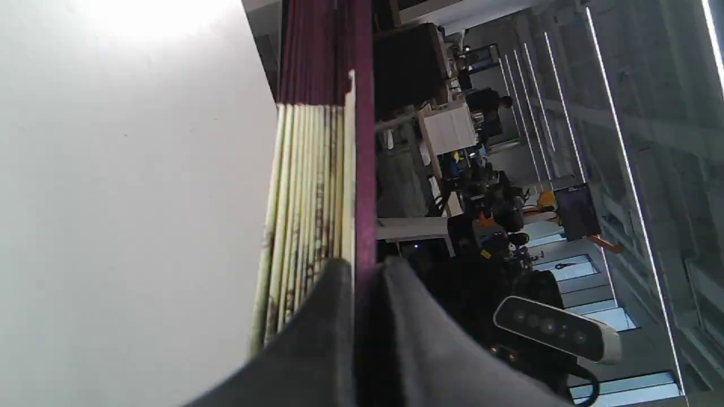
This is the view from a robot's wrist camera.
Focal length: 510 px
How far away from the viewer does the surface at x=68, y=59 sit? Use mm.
I'd estimate 347 mm.
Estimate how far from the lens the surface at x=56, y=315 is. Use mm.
It's about 282 mm away.
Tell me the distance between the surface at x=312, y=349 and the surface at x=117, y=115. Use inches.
13.9 in
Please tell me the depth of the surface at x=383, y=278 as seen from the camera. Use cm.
10.6 cm.
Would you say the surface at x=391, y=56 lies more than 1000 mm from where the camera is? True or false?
true
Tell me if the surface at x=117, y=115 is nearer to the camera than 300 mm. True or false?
false
